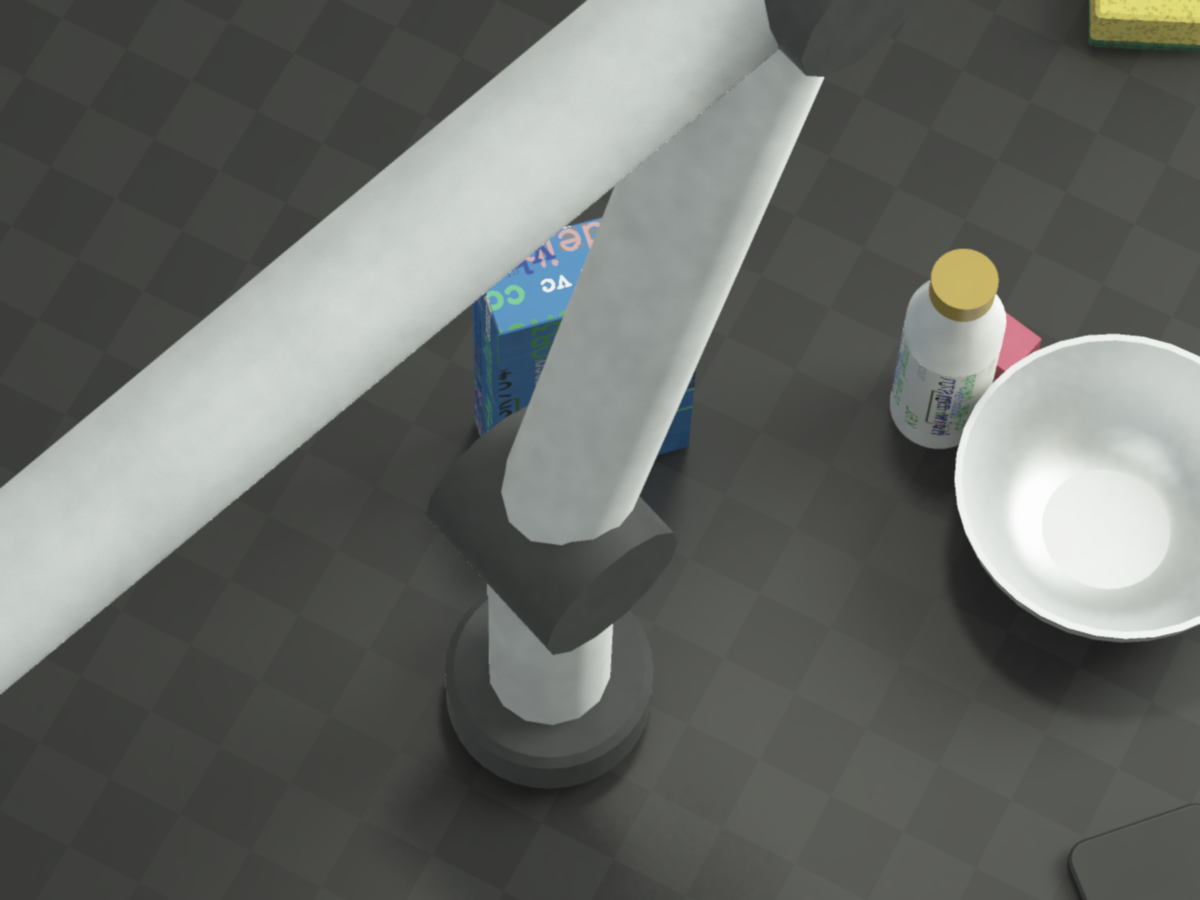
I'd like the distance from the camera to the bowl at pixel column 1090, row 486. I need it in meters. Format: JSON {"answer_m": 2.01}
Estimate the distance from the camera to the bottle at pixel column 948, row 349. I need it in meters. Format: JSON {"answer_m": 1.93}
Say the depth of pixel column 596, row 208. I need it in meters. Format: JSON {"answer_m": 2.07}
